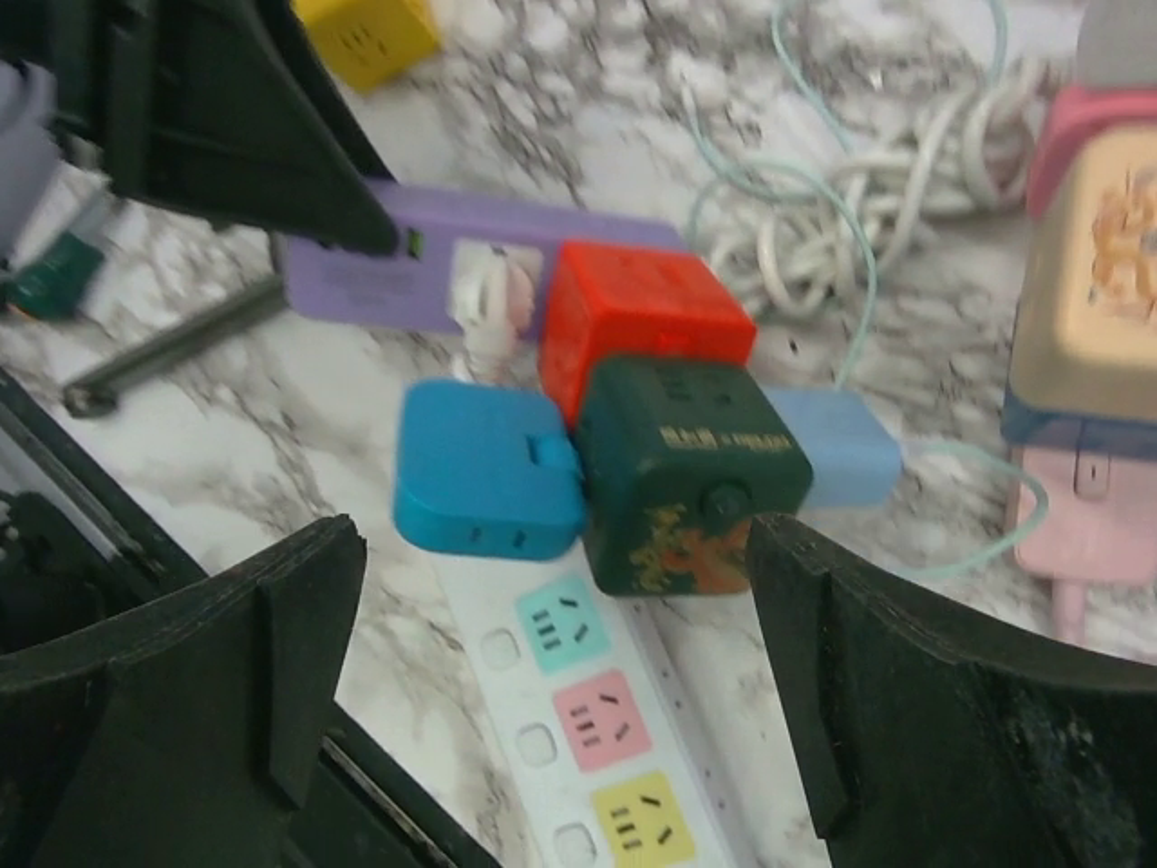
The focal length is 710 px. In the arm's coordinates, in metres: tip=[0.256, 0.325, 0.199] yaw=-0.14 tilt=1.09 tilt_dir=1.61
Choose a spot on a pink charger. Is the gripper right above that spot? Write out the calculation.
Pink charger: pixel (1089, 516)
Spot straight below the gripper: (621, 541)
Offset right in the picture ≈ 0.143 m
Offset up in the picture ≈ 0.009 m
Picture right, in the arm's axes = (cos(yaw), sin(yaw)) = (cos(-0.14), sin(-0.14)) = (0.990, -0.140)
Picture up, in the arm's axes = (-sin(yaw), cos(yaw)) = (0.140, 0.990)
Move = offset right * picture right + offset up * picture up = 0.143 * (0.990, -0.140) + 0.009 * (0.140, 0.990) = (0.143, -0.011) m
Goal = tip + move = (0.256, 0.325) + (0.143, -0.011) = (0.399, 0.314) m
Distance to move = sqrt(0.143^2 + (-0.011)^2) = 0.143 m
Lined up (within 0.02 m)? 0.143 >= 0.02, so no
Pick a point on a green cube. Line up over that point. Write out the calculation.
Green cube: pixel (686, 471)
Spot straight below the gripper: (621, 541)
Offset right in the picture ≈ 0.021 m
Offset up in the picture ≈ 0.017 m
Picture right, in the arm's axes = (cos(yaw), sin(yaw)) = (cos(-0.14), sin(-0.14)) = (0.990, -0.140)
Picture up, in the arm's axes = (-sin(yaw), cos(yaw)) = (0.140, 0.990)
Move = offset right * picture right + offset up * picture up = 0.021 * (0.990, -0.140) + 0.017 * (0.140, 0.990) = (0.023, 0.014) m
Goal = tip + move = (0.256, 0.325) + (0.023, 0.014) = (0.279, 0.339) m
Distance to move = sqrt(0.023^2 + 0.014^2) = 0.027 m
Lined up before the move (within 0.02 m)? 0.027 >= 0.02, so no
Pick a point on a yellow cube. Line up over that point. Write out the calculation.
Yellow cube: pixel (373, 31)
Spot straight below the gripper: (621, 541)
Offset right in the picture ≈ -0.156 m
Offset up in the picture ≈ 0.275 m
Picture right, in the arm's axes = (cos(yaw), sin(yaw)) = (cos(-0.14), sin(-0.14)) = (0.990, -0.140)
Picture up, in the arm's axes = (-sin(yaw), cos(yaw)) = (0.140, 0.990)
Move = offset right * picture right + offset up * picture up = -0.156 * (0.990, -0.140) + 0.275 * (0.140, 0.990) = (-0.116, 0.294) m
Goal = tip + move = (0.256, 0.325) + (-0.116, 0.294) = (0.140, 0.619) m
Distance to move = sqrt((-0.116)^2 + 0.294^2) = 0.316 m
Lined up before the move (within 0.02 m)? 0.316 >= 0.02, so no
